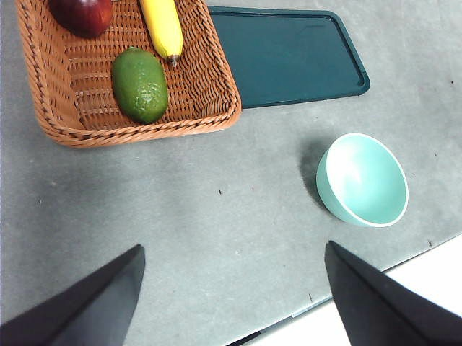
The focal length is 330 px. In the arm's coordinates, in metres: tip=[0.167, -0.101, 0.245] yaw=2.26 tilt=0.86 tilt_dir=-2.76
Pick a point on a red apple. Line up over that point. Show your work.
Red apple: at (85, 18)
Spot straight below the gripper: (159, 302)
Gap right in the picture: about -0.109 m
Gap up in the picture: about 0.266 m
Picture right, in the arm's axes = (cos(yaw), sin(yaw)) = (cos(2.26), sin(2.26)) = (-0.636, 0.772)
Picture up, in the arm's axes = (-sin(yaw), cos(yaw)) = (-0.772, -0.636)
Move = gap right * picture right + gap up * picture up = -0.109 * (-0.636, 0.772) + 0.266 * (-0.772, -0.636) = (-0.136, -0.253) m
Goal = tip + move = (0.167, -0.101) + (-0.136, -0.253) = (0.031, -0.354) m
Distance to move = sqrt((-0.136)^2 + (-0.253)^2) = 0.287 m
Lined up before the move (within 0.02 m)? 0.287 >= 0.02, so no
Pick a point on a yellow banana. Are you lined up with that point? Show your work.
Yellow banana: at (159, 12)
Spot straight below the gripper: (159, 302)
Gap right in the picture: about -0.037 m
Gap up in the picture: about 0.304 m
Picture right, in the arm's axes = (cos(yaw), sin(yaw)) = (cos(2.26), sin(2.26)) = (-0.636, 0.772)
Picture up, in the arm's axes = (-sin(yaw), cos(yaw)) = (-0.772, -0.636)
Move = gap right * picture right + gap up * picture up = -0.037 * (-0.636, 0.772) + 0.304 * (-0.772, -0.636) = (-0.211, -0.222) m
Goal = tip + move = (0.167, -0.101) + (-0.211, -0.222) = (-0.044, -0.323) m
Distance to move = sqrt((-0.211)^2 + (-0.222)^2) = 0.306 m
Lined up (within 0.02 m)? 0.306 >= 0.02, so no
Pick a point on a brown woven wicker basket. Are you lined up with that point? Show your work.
Brown woven wicker basket: at (77, 112)
Spot straight below the gripper: (159, 302)
Gap right in the picture: about -0.104 m
Gap up in the picture: about 0.182 m
Picture right, in the arm's axes = (cos(yaw), sin(yaw)) = (cos(2.26), sin(2.26)) = (-0.636, 0.772)
Picture up, in the arm's axes = (-sin(yaw), cos(yaw)) = (-0.772, -0.636)
Move = gap right * picture right + gap up * picture up = -0.104 * (-0.636, 0.772) + 0.182 * (-0.772, -0.636) = (-0.074, -0.196) m
Goal = tip + move = (0.167, -0.101) + (-0.074, -0.196) = (0.093, -0.297) m
Distance to move = sqrt((-0.074)^2 + (-0.196)^2) = 0.210 m
Lined up (within 0.02 m)? 0.210 >= 0.02, so no
